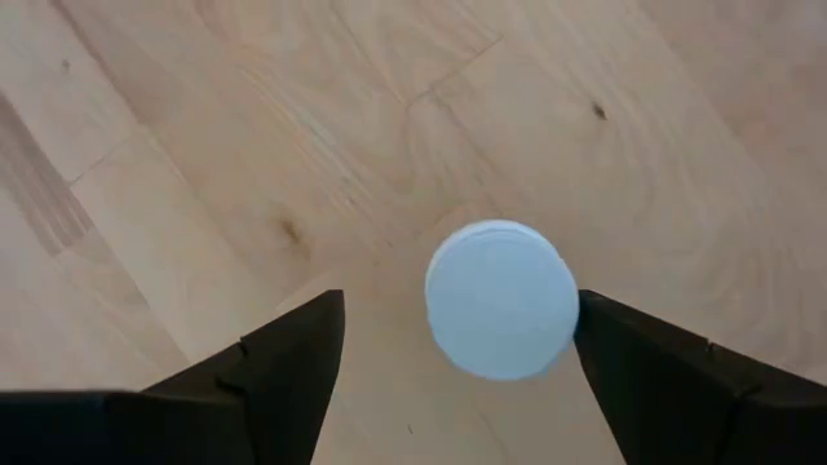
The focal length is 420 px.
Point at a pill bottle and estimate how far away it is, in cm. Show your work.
Location: (502, 300)
Endpoints: (501, 220), (501, 380)
Span in the image = 380 - 220 = 160 px
Real span: about 3.8 cm
Distance = focal length * real span / span in the image = 420 * 3.8 / 160 = 10.0 cm
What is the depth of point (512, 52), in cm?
16.5
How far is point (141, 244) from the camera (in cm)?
18.8
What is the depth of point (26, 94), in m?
0.19
